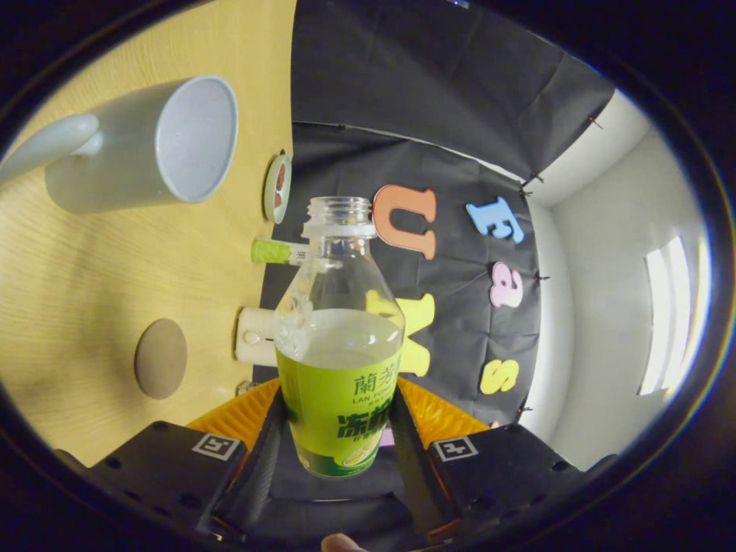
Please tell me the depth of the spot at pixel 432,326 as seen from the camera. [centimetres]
88.6

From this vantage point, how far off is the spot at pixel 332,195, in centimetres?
83.5

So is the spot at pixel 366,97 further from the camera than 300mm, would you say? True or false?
True.

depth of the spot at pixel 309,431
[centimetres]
10.1

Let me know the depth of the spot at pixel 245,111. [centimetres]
31.9

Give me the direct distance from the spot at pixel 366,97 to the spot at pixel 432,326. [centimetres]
104.6

